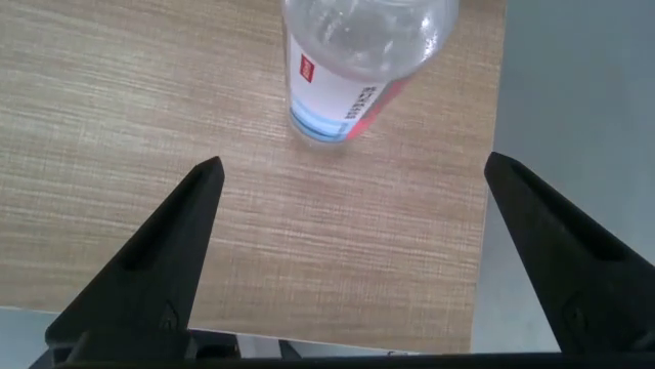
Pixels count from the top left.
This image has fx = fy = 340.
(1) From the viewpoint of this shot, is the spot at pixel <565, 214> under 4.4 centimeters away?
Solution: No.
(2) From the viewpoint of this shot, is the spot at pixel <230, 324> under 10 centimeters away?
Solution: No.
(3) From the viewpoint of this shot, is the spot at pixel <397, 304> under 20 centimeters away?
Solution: No.
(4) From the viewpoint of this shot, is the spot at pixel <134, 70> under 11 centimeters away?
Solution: No.
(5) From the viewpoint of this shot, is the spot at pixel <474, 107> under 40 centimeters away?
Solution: Yes.
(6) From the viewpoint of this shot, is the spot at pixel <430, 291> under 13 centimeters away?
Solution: No.
